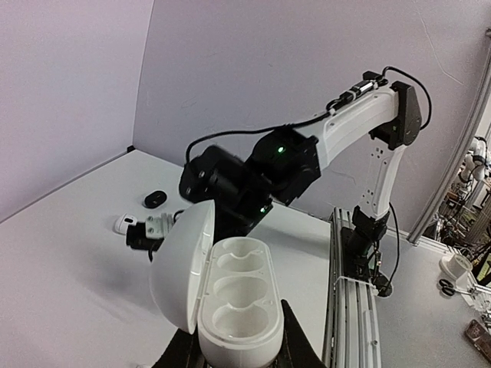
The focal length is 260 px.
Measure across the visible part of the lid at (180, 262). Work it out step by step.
True size ≈ 1.6 cm
Endpoints: (154, 257), (204, 267)
Apparent size = sqrt((204 - 154)^2 + (267 - 257)^2) = 51 px
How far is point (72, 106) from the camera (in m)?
0.573
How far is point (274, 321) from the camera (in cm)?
6.1
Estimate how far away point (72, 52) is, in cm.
49.6
